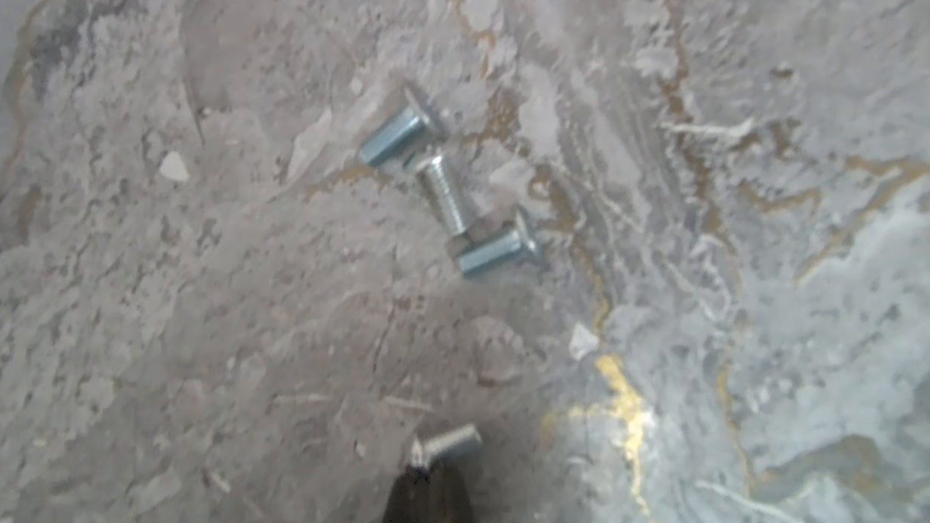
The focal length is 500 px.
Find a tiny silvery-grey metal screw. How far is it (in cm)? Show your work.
Pixel: (517, 243)
Endpoints: (477, 275), (532, 231)
Span in the image = √((532 - 477)² + (275 - 231)²) = 70 px
True span ≈ 1.3 cm
Distance = focal length · true span / span in the image = 500 · 1.3 / 70 = 9.3 cm
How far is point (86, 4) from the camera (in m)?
0.10
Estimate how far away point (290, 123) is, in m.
0.09
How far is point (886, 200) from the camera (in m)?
0.09
